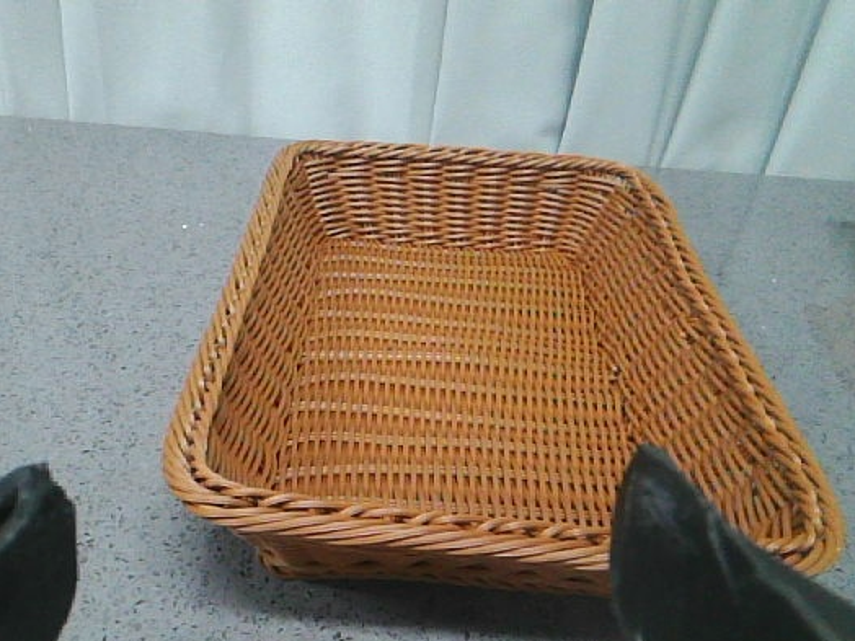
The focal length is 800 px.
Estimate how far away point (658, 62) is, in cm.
66.7
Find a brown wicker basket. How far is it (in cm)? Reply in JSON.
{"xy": [449, 341], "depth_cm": 45.0}
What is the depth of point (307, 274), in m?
0.480
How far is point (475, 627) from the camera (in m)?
0.311
